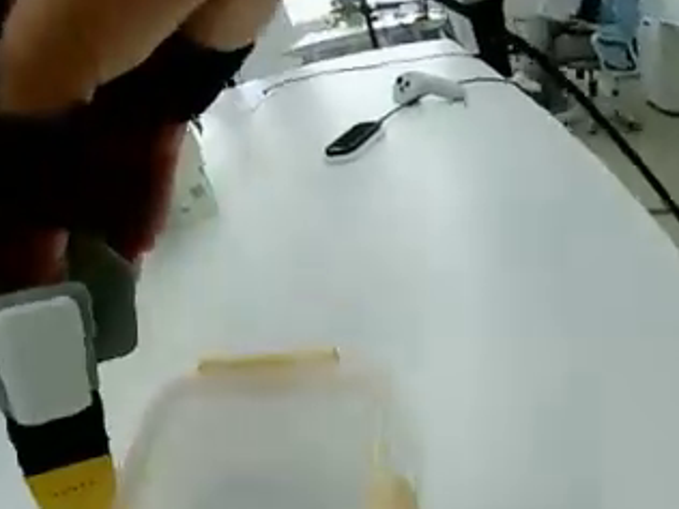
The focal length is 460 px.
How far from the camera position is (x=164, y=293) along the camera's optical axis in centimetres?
41.1

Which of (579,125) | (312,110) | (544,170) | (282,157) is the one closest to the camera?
(544,170)

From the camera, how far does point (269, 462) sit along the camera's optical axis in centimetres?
22.1

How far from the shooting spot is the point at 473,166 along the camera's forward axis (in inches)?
18.39

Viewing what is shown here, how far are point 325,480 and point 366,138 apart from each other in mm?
478

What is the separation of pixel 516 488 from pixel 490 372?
2.87 inches

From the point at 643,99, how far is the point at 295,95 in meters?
3.02

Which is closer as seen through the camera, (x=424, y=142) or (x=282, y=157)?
(x=424, y=142)

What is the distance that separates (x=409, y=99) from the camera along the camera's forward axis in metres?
0.73

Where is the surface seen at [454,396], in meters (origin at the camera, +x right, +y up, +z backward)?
(0.062, -0.073, -0.228)

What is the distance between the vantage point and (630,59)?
2.06m

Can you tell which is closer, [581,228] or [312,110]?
[581,228]

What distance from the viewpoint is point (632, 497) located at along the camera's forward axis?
0.15 m

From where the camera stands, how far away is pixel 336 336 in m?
0.29

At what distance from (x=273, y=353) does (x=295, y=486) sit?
4.12 inches

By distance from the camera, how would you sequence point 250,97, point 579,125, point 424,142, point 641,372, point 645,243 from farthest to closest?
point 579,125
point 250,97
point 424,142
point 645,243
point 641,372

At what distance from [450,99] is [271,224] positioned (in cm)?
42.6

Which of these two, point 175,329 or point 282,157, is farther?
point 282,157

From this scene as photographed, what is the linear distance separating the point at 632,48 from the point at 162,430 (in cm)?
285.8

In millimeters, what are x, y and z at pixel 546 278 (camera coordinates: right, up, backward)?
(142, -11, -290)

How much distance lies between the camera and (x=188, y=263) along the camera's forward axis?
449 millimetres

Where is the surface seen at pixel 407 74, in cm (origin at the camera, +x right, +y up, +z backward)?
(11.9, 32.2, -75.3)

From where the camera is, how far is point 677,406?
17.9 centimetres
